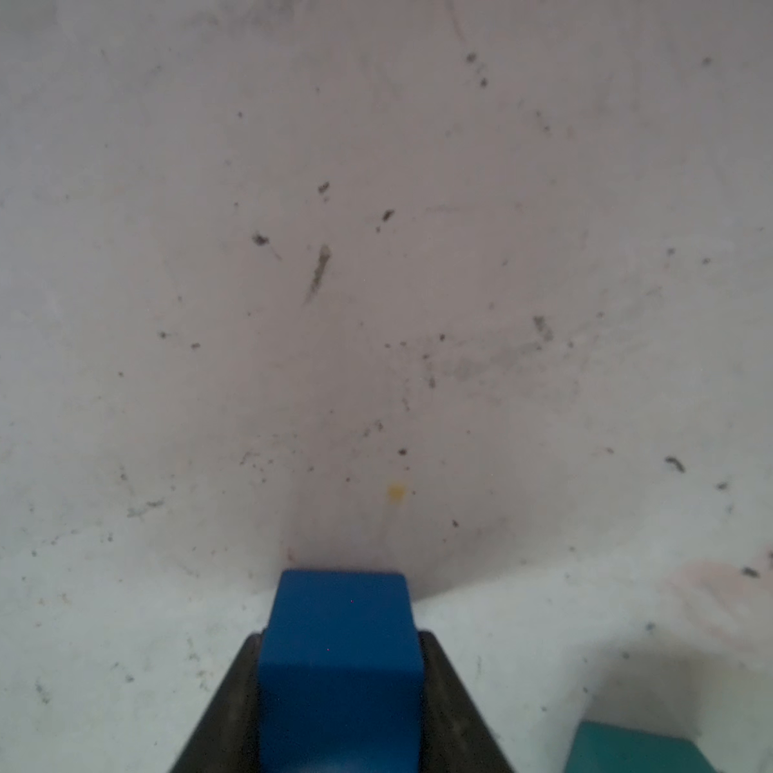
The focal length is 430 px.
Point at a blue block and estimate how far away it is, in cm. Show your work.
Position in the image: (340, 667)
Endpoints: (258, 671), (422, 671)
Size in pixels = 422 - 258 = 164 px
Actual size ~ 2.9 cm
Distance = focal length * actual size / size in pixels = 430 * 2.9 / 164 = 7.6 cm
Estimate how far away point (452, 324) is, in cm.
9.5
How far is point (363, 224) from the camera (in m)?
0.092
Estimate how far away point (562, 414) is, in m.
0.096
